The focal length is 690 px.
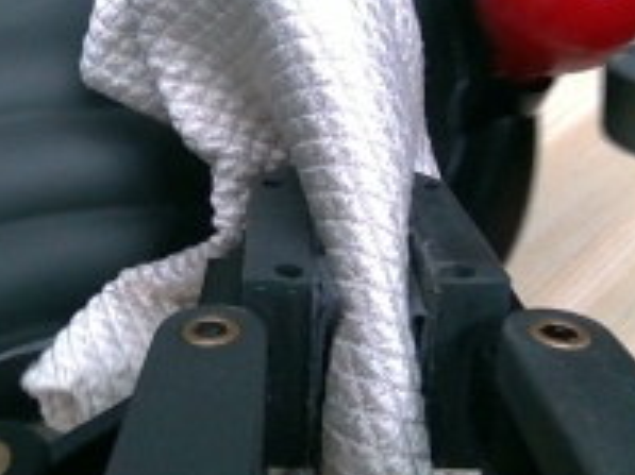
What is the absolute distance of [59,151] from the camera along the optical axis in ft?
0.407

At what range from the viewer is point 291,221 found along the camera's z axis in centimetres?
9.2

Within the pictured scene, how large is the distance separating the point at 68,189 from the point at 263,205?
0.161 ft

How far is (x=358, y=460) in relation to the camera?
0.079 meters

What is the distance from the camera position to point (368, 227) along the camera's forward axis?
0.281ft

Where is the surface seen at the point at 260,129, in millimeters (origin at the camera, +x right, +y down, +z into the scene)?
(-9, -17, 107)

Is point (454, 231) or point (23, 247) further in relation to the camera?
point (23, 247)

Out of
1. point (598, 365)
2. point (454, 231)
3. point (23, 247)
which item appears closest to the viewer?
point (598, 365)

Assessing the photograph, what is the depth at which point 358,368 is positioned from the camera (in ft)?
0.267

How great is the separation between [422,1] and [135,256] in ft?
0.284

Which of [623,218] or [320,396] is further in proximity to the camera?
[623,218]

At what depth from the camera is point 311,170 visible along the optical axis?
0.293 ft

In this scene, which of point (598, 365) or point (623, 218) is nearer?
point (598, 365)

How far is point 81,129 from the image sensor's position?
0.414 feet

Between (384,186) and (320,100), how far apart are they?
0.013 m

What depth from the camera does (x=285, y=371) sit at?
3.19 inches

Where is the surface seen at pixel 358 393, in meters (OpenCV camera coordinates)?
(0.005, 0.018, 0.080)

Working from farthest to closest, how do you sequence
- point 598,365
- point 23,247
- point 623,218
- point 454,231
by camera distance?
point 623,218
point 23,247
point 454,231
point 598,365

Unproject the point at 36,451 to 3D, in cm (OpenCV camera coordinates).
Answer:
(-2.5, 1.9, 6.0)

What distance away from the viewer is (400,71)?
0.094m

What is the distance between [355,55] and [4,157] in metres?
0.069

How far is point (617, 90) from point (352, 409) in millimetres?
69

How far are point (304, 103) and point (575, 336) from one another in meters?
0.042
